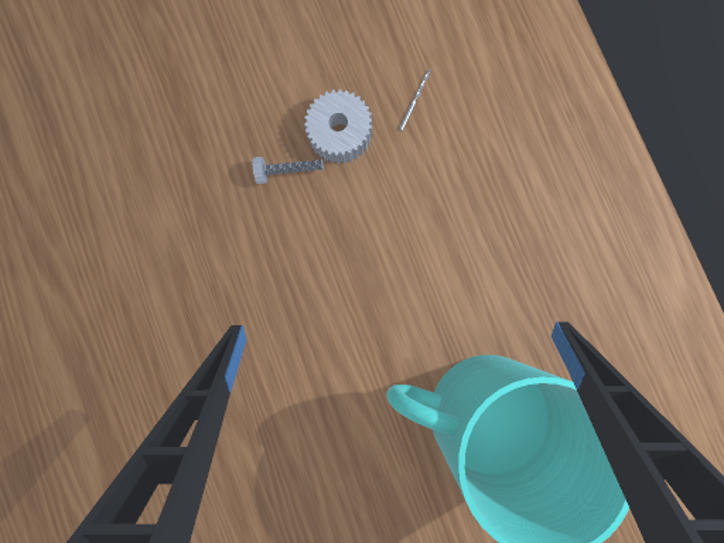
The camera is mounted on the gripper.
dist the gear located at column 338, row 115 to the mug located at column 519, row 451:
27.1 cm
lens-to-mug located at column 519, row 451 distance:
30.4 cm
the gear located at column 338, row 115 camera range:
31.5 cm
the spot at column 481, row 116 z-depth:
32.8 cm
